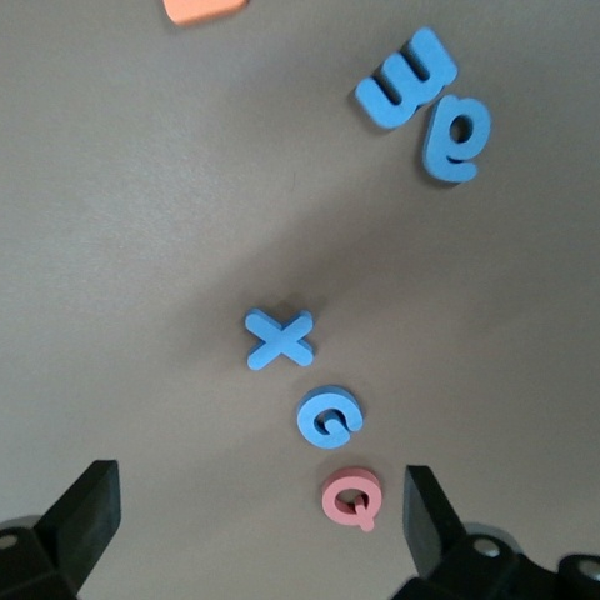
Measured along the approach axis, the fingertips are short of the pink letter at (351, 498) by 3.9 inches.
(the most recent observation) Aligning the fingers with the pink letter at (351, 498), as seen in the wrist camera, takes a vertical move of 2.1 inches down.
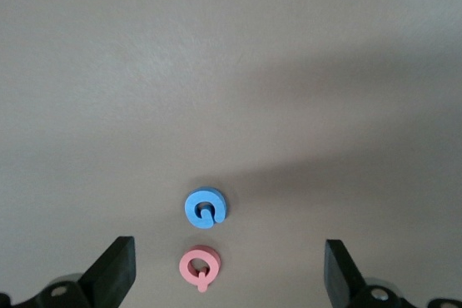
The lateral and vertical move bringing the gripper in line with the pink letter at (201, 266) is 1.2 inches to the left and 2.3 inches down.
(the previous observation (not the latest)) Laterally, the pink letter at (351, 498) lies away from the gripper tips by 1.7 inches to the right.
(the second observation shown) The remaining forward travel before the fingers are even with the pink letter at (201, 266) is 3.9 inches.
